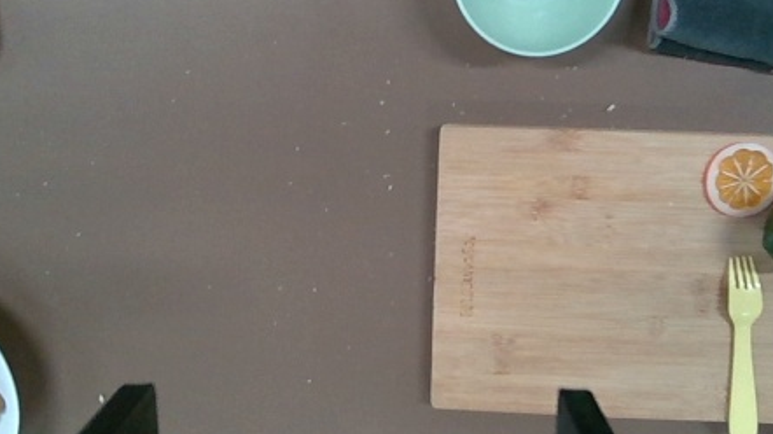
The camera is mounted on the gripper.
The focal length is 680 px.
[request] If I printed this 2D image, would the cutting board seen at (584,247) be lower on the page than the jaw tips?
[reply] no
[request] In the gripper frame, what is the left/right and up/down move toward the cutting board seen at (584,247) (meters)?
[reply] right 0.154, down 0.053
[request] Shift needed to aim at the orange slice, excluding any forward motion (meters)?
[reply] right 0.270, up 0.009
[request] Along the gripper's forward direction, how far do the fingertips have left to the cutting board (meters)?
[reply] 0.365
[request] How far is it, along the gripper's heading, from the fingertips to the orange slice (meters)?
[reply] 0.350
